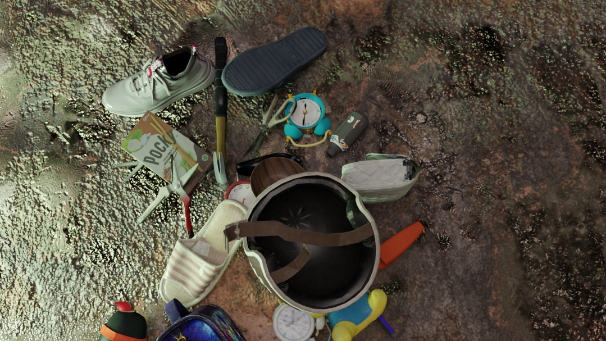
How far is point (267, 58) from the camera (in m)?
1.077
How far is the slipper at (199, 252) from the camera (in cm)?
105.2
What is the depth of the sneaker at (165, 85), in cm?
111.9
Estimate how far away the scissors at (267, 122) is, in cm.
110.6
